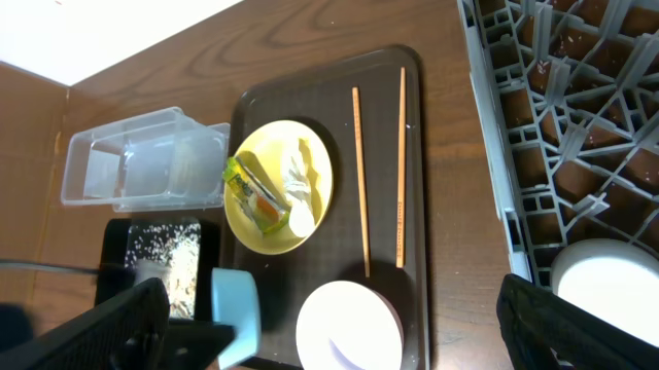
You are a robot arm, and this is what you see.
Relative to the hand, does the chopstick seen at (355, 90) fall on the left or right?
Right

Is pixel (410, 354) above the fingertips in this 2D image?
No

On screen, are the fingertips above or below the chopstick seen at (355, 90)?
Below

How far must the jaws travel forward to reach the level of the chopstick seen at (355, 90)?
0.375 m

